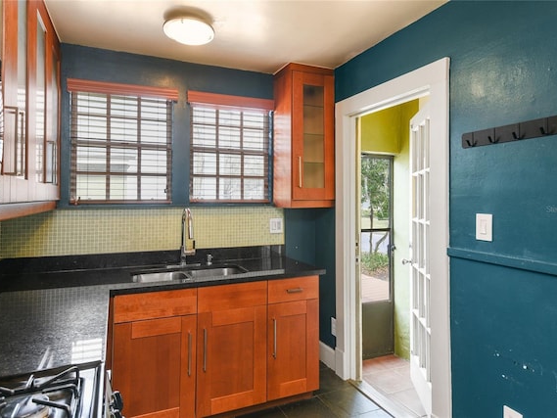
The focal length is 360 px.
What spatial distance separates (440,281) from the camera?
6.34 feet

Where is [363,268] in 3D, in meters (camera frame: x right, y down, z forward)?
(0.83, 0.58, 3.55)

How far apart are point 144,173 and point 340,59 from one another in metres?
1.66

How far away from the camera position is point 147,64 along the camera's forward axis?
2571mm

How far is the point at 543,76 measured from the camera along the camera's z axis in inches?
59.0

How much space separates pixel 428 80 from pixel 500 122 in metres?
0.50

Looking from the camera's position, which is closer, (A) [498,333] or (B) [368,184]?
(A) [498,333]

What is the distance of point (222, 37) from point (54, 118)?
1123 mm

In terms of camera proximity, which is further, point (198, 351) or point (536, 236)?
point (198, 351)

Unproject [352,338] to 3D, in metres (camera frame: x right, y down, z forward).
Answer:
(0.57, 0.99, 2.78)

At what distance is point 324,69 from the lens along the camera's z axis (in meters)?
2.83

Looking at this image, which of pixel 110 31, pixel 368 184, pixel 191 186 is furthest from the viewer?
pixel 368 184

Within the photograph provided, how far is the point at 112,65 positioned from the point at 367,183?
2.35m

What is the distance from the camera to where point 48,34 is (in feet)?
6.14

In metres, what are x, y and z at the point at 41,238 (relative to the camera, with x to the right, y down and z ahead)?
(-1.55, 0.19, 2.32)

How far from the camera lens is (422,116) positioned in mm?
2370

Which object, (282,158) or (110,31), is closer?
(110,31)

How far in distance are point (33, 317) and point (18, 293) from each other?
0.47 m

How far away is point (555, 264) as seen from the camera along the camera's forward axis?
56.8 inches

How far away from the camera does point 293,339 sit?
241cm

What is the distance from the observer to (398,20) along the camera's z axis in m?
2.09

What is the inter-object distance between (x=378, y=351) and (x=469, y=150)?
2245 mm

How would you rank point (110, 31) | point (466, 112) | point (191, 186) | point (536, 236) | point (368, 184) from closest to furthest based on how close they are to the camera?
point (536, 236)
point (466, 112)
point (110, 31)
point (191, 186)
point (368, 184)
